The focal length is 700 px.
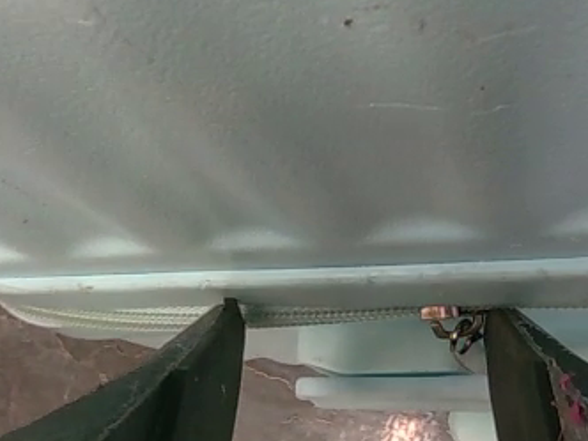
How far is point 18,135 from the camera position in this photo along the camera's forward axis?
10.8cm

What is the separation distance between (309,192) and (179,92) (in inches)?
1.10

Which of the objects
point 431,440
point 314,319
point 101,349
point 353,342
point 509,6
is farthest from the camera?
point 101,349

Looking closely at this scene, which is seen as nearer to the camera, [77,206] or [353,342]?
[77,206]

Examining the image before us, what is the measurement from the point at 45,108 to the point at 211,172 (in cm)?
2.5

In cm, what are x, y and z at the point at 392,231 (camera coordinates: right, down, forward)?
(1.7, 0.2, 11.9)

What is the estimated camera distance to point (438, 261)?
0.416ft

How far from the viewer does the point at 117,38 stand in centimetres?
8.4

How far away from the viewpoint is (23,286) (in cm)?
16.5

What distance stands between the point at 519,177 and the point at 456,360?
0.275 feet

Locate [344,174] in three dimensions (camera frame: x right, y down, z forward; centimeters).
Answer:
(0.8, -0.7, 10.4)

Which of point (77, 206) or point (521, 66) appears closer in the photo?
point (521, 66)

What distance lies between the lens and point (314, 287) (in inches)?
5.50

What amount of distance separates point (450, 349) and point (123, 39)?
11.3 centimetres

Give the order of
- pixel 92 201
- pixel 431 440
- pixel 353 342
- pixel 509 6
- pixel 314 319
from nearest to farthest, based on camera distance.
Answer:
pixel 509 6
pixel 92 201
pixel 314 319
pixel 353 342
pixel 431 440

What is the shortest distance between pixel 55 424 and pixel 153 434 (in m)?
0.012

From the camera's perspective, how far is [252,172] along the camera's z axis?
0.107 meters

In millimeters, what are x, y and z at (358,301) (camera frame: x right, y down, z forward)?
(14, 17, 143)

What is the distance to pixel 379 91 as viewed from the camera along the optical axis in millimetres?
86

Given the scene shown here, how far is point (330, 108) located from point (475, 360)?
101 mm

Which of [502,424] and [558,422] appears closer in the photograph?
[558,422]

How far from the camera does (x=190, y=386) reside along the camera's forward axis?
0.107 m

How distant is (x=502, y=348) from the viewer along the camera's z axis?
12.7 centimetres
